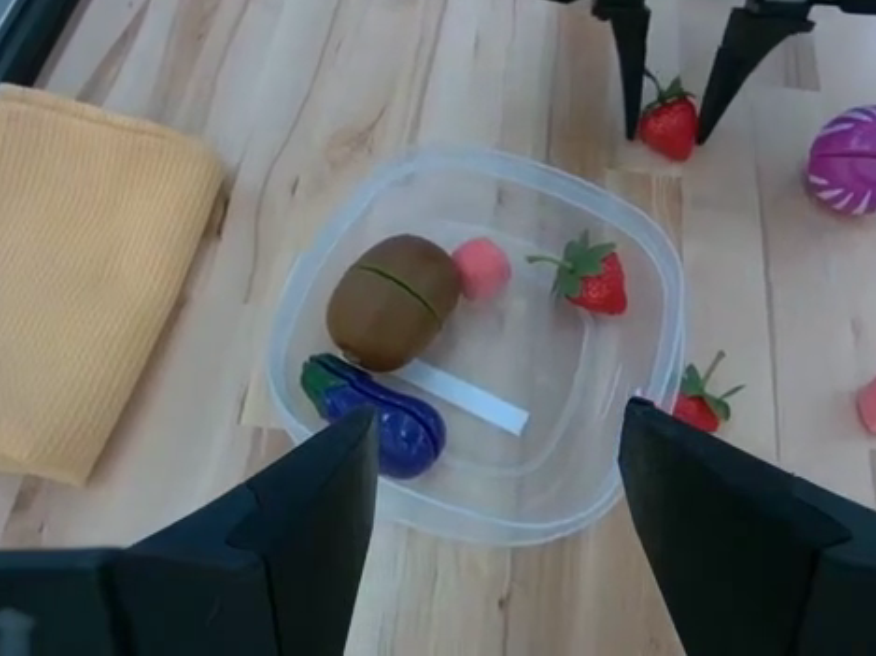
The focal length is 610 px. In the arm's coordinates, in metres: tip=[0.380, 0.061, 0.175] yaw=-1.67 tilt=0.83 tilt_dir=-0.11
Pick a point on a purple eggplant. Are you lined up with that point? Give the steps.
Purple eggplant: at (340, 385)
Spot straight below the gripper: (465, 542)
Error right in the picture ≈ -0.053 m
Error up in the picture ≈ 0.067 m
Picture right, in the arm's axes = (cos(yaw), sin(yaw)) = (cos(-1.67), sin(-1.67)) = (-0.099, -0.995)
Picture up, in the arm's axes = (-sin(yaw), cos(yaw)) = (0.995, -0.099)
Move = error right × picture right + error up × picture up = -0.053 × (-0.099, -0.995) + 0.067 × (0.995, -0.099) = (0.072, 0.046) m
Goal = tip + move = (0.380, 0.061) + (0.072, 0.046) = (0.452, 0.107) m
Distance to move = √(0.072² + 0.046²) = 0.085 m
Lined up (within 0.02 m)? 0.085 ≥ 0.02, so no
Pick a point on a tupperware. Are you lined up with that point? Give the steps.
Tupperware: at (518, 486)
Spot straight below the gripper: (465, 542)
Error right in the picture ≈ 0.026 m
Error up in the picture ≈ 0.029 m
Picture right, in the arm's axes = (cos(yaw), sin(yaw)) = (cos(-1.67), sin(-1.67)) = (-0.099, -0.995)
Picture up, in the arm's axes = (-sin(yaw), cos(yaw)) = (0.995, -0.099)
Move = error right × picture right + error up × picture up = 0.026 × (-0.099, -0.995) + 0.029 × (0.995, -0.099) = (0.026, -0.029) m
Goal = tip + move = (0.380, 0.061) + (0.026, -0.029) = (0.406, 0.032) m
Distance to move = √(0.026² + (-0.029)²) = 0.039 m
Lined up (within 0.02 m)? 0.039 ≥ 0.02, so no
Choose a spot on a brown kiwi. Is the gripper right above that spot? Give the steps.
Brown kiwi: at (393, 299)
Spot straight below the gripper: (465, 542)
Error right in the picture ≈ -0.030 m
Error up in the picture ≈ 0.097 m
Picture right, in the arm's axes = (cos(yaw), sin(yaw)) = (cos(-1.67), sin(-1.67)) = (-0.099, -0.995)
Picture up, in the arm's axes = (-sin(yaw), cos(yaw)) = (0.995, -0.099)
Move = error right × picture right + error up × picture up = -0.030 × (-0.099, -0.995) + 0.097 × (0.995, -0.099) = (0.099, 0.020) m
Goal = tip + move = (0.380, 0.061) + (0.099, 0.020) = (0.479, 0.081) m
Distance to move = √(0.099² + 0.020²) = 0.101 m
Lined up (within 0.02 m)? 0.101 ≥ 0.02, so no
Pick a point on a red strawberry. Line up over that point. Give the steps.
Red strawberry: at (667, 129)
Spot straight below the gripper: (465, 542)
Error right in the picture ≈ 0.119 m
Error up in the picture ≈ 0.220 m
Picture right, in the arm's axes = (cos(yaw), sin(yaw)) = (cos(-1.67), sin(-1.67)) = (-0.099, -0.995)
Picture up, in the arm's axes = (-sin(yaw), cos(yaw)) = (0.995, -0.099)
Move = error right × picture right + error up × picture up = 0.119 × (-0.099, -0.995) + 0.220 × (0.995, -0.099) = (0.207, -0.140) m
Goal = tip + move = (0.380, 0.061) + (0.207, -0.140) = (0.587, -0.079) m
Distance to move = √(0.207² + (-0.140)²) = 0.250 m
Lined up before moving (within 0.02 m)? 0.250 ≥ 0.02, so no
